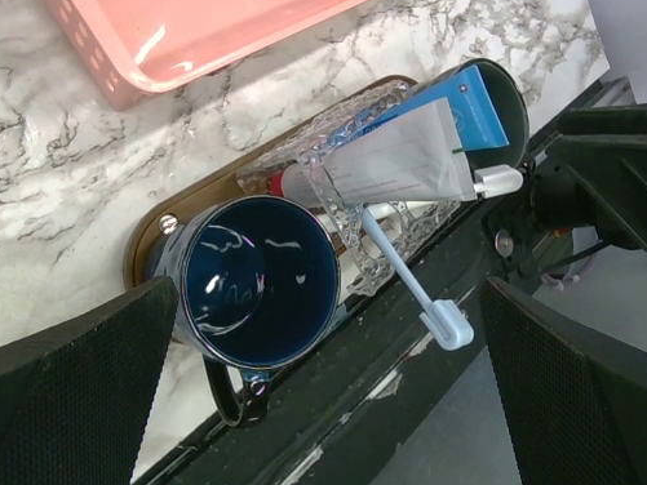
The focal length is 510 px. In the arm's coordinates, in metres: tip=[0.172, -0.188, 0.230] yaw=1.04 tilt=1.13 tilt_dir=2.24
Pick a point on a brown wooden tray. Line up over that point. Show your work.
Brown wooden tray: pixel (146, 244)
Spot straight below the gripper: (135, 289)
Error right in the image ≈ -0.002 m
Error up in the image ≈ 0.027 m
Image right, in the arm's axes = (cos(yaw), sin(yaw)) = (cos(1.04), sin(1.04)) = (0.506, 0.862)
Image up, in the arm's axes = (-sin(yaw), cos(yaw)) = (-0.862, 0.506)
Move = error right × image right + error up × image up = -0.002 × (0.506, 0.862) + 0.027 × (-0.862, 0.506) = (-0.024, 0.012) m
New position = tip + move = (0.172, -0.188) + (-0.024, 0.012) = (0.148, -0.176) m
Distance to move = √((-0.024)² + 0.012²) = 0.027 m
Lined up before moving (within 0.02 m)? 0.027 ≥ 0.02, so no
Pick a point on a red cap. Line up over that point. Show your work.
Red cap: pixel (275, 182)
Spot straight below the gripper: (135, 289)
Error right in the image ≈ 0.067 m
Error up in the image ≈ 0.068 m
Image right, in the arm's axes = (cos(yaw), sin(yaw)) = (cos(1.04), sin(1.04)) = (0.506, 0.862)
Image up, in the arm's axes = (-sin(yaw), cos(yaw)) = (-0.862, 0.506)
Move = error right × image right + error up × image up = 0.067 × (0.506, 0.862) + 0.068 × (-0.862, 0.506) = (-0.025, 0.092) m
New position = tip + move = (0.172, -0.188) + (-0.025, 0.092) = (0.147, -0.096) m
Distance to move = √((-0.025)² + 0.092²) = 0.095 m
Lined up before moving (within 0.02 m)? 0.095 ≥ 0.02, so no
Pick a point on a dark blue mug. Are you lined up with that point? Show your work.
Dark blue mug: pixel (256, 283)
Spot straight below the gripper: (135, 289)
Error right in the image ≈ 0.064 m
Error up in the image ≈ 0.004 m
Image right, in the arm's axes = (cos(yaw), sin(yaw)) = (cos(1.04), sin(1.04)) = (0.506, 0.862)
Image up, in the arm's axes = (-sin(yaw), cos(yaw)) = (-0.862, 0.506)
Move = error right × image right + error up × image up = 0.064 × (0.506, 0.862) + 0.004 × (-0.862, 0.506) = (0.029, 0.057) m
New position = tip + move = (0.172, -0.188) + (0.029, 0.057) = (0.201, -0.131) m
Distance to move = √(0.029² + 0.057²) = 0.064 m
Lined up (within 0.02 m)? 0.064 ≥ 0.02, so no
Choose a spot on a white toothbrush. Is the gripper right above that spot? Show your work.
White toothbrush: pixel (413, 285)
Spot straight below the gripper: (135, 289)
Error right in the image ≈ 0.125 m
Error up in the image ≈ 0.002 m
Image right, in the arm's axes = (cos(yaw), sin(yaw)) = (cos(1.04), sin(1.04)) = (0.506, 0.862)
Image up, in the arm's axes = (-sin(yaw), cos(yaw)) = (-0.862, 0.506)
Move = error right × image right + error up × image up = 0.125 × (0.506, 0.862) + 0.002 × (-0.862, 0.506) = (0.062, 0.109) m
New position = tip + move = (0.172, -0.188) + (0.062, 0.109) = (0.234, -0.079) m
Distance to move = √(0.062² + 0.109²) = 0.125 m
Lined up (within 0.02 m)? 0.125 ≥ 0.02, so no
